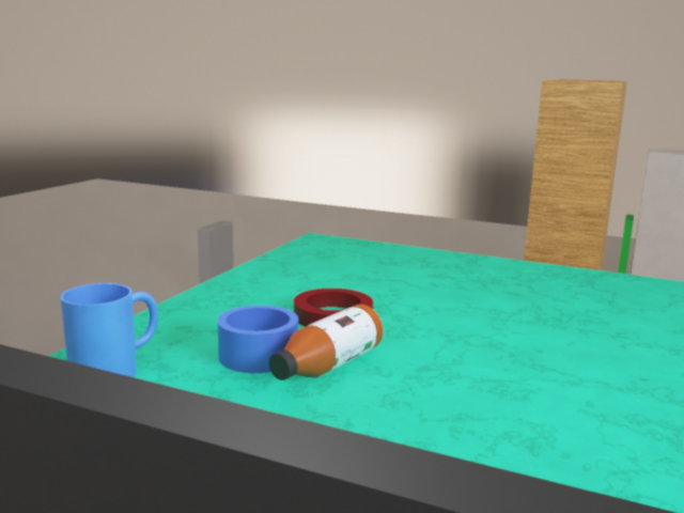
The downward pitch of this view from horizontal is 16 degrees.
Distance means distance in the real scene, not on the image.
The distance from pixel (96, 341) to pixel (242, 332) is 15cm.
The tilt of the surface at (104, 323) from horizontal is 90 degrees.
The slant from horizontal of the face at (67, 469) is 90 degrees.
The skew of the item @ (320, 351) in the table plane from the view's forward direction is 38 degrees.
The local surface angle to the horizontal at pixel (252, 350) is 90 degrees.
